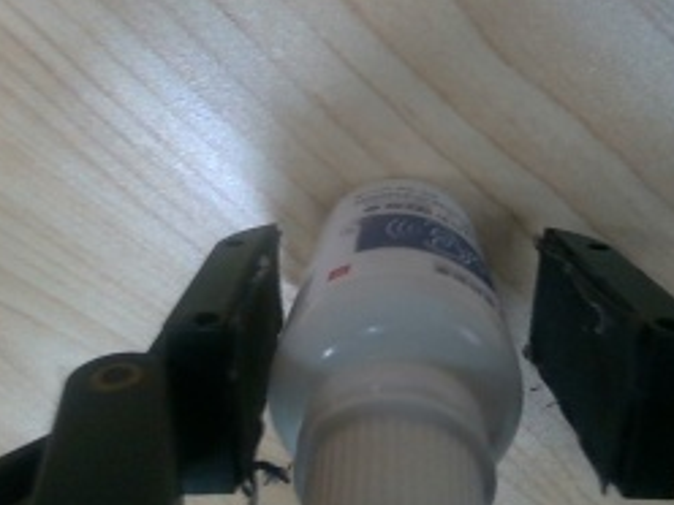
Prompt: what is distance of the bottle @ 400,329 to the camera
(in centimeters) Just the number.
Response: 6.6

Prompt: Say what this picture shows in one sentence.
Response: A white plastic bottle with a ridged cap sits between two gripper jaws on a light wood-grain surface.

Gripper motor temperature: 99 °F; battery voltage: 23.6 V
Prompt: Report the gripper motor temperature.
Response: The gripper motor temperature is 99 °F.

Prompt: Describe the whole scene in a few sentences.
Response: A white bottle with a printed label that has a dark blue band is seen from above, its cap towards the bottom of the picture. A dark gripper jaw is on either side of it. The surface behind is pale with a wood grain, and a bright patch of light reflects off it at the upper left.

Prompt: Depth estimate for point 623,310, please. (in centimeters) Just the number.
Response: 7.1

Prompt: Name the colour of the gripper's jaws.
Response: The gripper's jaws are black.

